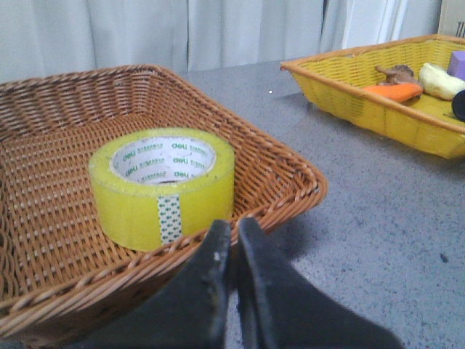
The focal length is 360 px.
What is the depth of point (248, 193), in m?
0.313
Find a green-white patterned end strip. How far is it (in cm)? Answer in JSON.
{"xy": [168, 203], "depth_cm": 23.7}
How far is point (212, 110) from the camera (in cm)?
36.8
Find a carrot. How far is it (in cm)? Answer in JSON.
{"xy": [401, 92], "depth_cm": 50.8}
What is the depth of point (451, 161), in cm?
41.7
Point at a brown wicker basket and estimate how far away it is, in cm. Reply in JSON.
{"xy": [62, 305], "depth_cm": 16.5}
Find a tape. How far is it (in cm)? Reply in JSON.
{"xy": [176, 188], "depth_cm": 24.1}
